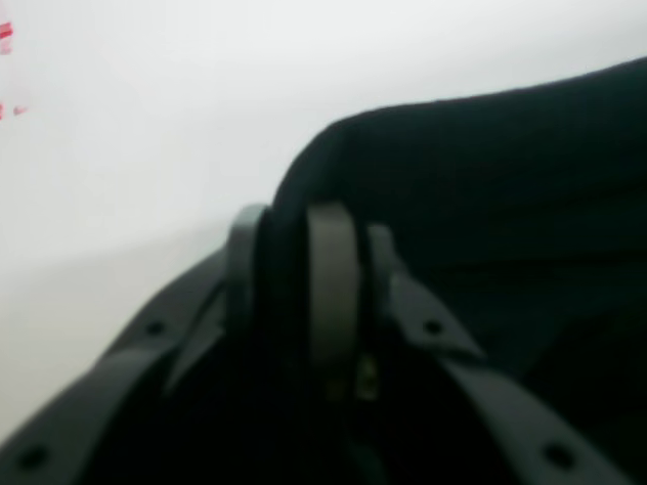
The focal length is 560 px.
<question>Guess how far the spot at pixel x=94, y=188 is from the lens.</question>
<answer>The spot at pixel x=94, y=188 sits about 243 millimetres away.</answer>
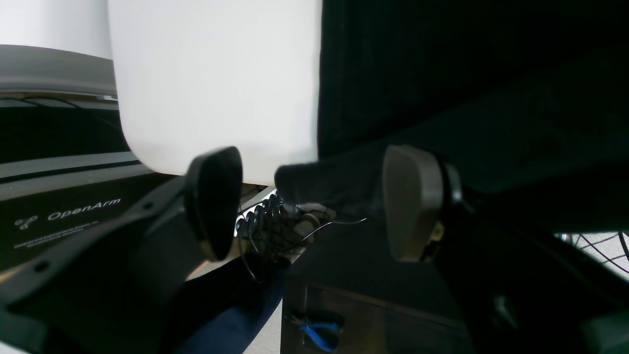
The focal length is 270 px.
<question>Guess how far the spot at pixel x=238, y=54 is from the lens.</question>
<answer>The spot at pixel x=238, y=54 sits about 208 millimetres away.</answer>
